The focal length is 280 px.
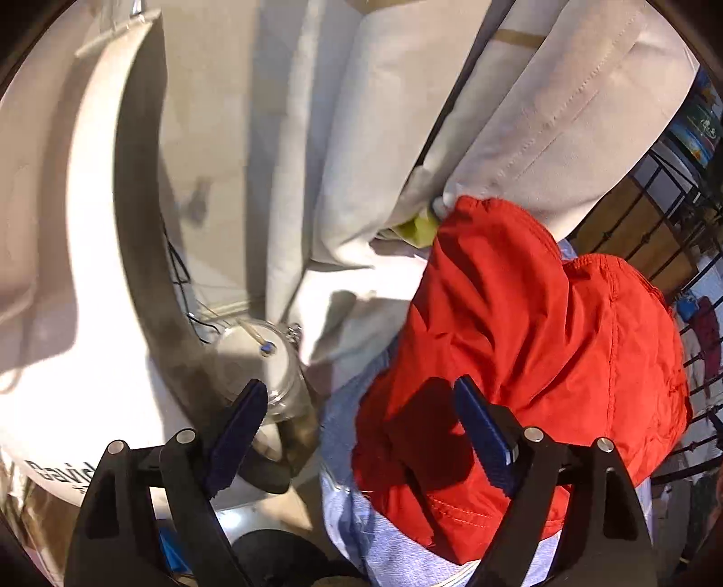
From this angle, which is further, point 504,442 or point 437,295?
point 437,295

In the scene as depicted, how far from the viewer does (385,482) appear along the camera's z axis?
0.442 ft

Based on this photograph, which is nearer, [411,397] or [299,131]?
[411,397]

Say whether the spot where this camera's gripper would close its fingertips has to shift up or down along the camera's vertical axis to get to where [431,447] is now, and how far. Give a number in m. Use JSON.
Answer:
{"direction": "down", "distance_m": 0.033}

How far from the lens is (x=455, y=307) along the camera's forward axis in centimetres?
13.6

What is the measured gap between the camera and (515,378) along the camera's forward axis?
0.404 feet

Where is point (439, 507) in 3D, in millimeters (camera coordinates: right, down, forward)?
(38, 100, 107)

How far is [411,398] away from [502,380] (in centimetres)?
4.7

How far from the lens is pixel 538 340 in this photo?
0.399 ft

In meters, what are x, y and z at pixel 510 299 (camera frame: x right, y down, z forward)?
(0.077, -0.003, 0.129)

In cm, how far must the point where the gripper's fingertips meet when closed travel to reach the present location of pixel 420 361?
2.9

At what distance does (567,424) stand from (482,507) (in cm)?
6.8

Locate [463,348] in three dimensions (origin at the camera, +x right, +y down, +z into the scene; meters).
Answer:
(0.050, 0.021, 0.130)

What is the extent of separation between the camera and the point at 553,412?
0.120 m

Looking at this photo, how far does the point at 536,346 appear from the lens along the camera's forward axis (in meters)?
0.122

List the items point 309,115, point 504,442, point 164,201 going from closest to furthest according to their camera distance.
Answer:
point 504,442 < point 309,115 < point 164,201

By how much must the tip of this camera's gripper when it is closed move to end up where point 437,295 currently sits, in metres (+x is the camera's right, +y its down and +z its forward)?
(0.039, -0.040, 0.011)

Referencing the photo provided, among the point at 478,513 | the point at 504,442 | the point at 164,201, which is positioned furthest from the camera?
the point at 164,201

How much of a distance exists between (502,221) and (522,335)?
6.2 centimetres

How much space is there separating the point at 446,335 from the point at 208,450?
114 mm

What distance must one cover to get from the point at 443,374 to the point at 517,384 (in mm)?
41

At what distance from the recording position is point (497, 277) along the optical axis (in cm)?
13.2

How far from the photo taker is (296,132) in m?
0.225

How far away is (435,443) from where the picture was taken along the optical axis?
11.7 centimetres

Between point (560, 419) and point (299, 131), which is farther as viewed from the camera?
point (299, 131)

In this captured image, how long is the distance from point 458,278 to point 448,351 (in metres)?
0.038

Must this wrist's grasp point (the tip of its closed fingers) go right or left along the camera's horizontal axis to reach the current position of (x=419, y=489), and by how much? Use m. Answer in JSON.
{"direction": "right", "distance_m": 0.030}
